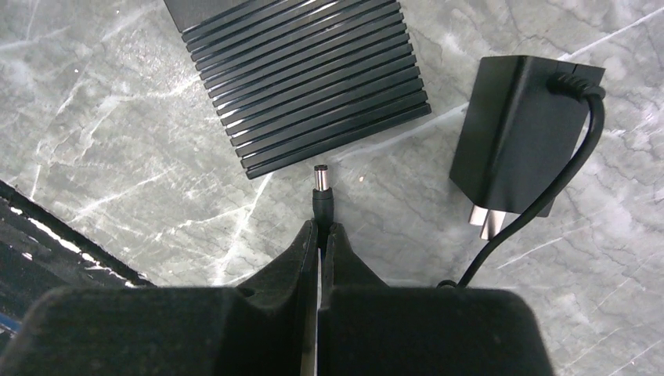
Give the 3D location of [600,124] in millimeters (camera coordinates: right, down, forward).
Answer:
(63, -15, 80)

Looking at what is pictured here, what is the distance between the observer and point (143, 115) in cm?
13.7

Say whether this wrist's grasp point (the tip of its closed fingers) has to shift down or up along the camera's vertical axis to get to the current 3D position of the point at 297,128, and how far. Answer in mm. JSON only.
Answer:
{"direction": "up", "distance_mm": 37}

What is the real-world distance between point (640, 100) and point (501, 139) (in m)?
0.077

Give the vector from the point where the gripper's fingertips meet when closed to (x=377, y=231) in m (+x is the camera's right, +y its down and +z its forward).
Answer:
(0.023, 0.002, 0.004)

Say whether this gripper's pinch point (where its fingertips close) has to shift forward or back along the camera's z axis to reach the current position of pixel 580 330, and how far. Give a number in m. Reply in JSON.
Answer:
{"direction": "forward", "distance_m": 0.021}

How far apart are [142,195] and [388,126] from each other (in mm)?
112

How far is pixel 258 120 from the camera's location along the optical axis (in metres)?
0.111

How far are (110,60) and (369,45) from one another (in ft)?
0.333

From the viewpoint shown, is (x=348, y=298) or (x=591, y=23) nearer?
(x=348, y=298)

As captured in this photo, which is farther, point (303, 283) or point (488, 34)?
point (488, 34)

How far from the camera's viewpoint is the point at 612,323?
0.169 m

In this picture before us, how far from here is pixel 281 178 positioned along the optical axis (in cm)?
14.6

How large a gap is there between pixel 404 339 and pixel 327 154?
115 mm

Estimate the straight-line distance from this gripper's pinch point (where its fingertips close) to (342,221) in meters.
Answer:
0.009

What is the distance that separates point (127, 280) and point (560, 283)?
8.24 inches

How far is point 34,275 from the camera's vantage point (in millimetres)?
163

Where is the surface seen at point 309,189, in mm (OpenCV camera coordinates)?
(-12, 1, 147)

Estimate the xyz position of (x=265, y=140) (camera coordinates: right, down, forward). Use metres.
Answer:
(-0.024, -0.015, 0.112)

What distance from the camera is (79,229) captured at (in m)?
0.156

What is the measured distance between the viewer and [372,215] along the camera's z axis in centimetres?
15.1

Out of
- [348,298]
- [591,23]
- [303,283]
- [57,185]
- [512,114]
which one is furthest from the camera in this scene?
[57,185]

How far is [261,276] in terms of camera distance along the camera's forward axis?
87 mm

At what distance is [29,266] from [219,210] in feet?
0.328

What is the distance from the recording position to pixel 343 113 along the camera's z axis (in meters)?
0.110

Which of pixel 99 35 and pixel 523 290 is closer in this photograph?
pixel 99 35

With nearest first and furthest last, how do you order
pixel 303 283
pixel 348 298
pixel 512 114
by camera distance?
pixel 348 298, pixel 303 283, pixel 512 114
